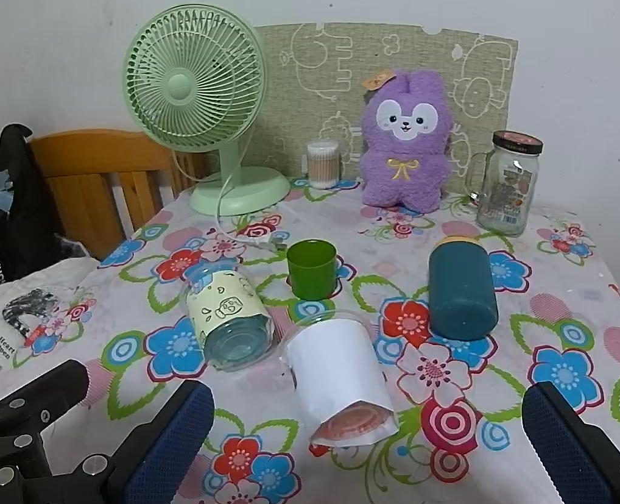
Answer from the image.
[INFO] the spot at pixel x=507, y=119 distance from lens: 53.6 centimeters
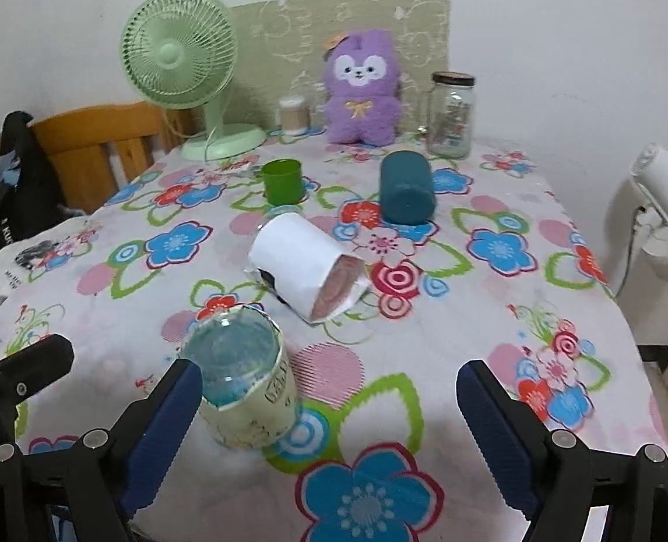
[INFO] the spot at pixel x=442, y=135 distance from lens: 54.3 centimeters
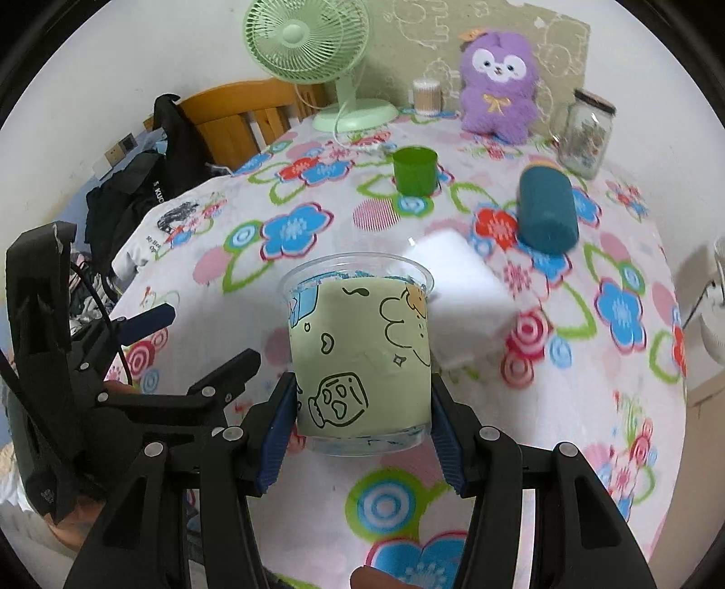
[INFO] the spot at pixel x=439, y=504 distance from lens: 14.7 centimeters
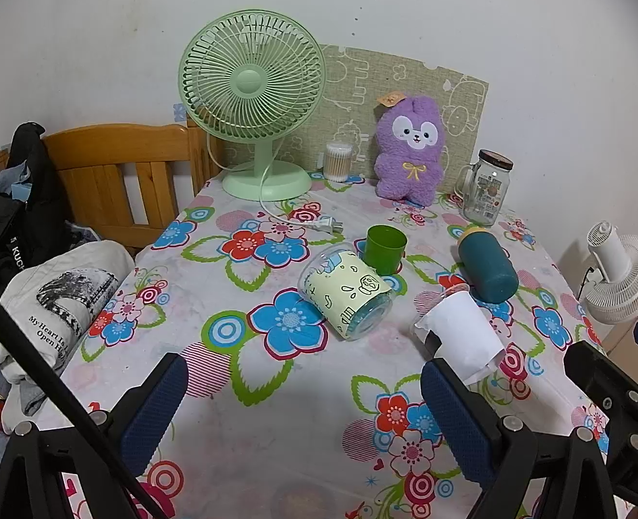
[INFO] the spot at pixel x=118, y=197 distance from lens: 67.5 centimeters
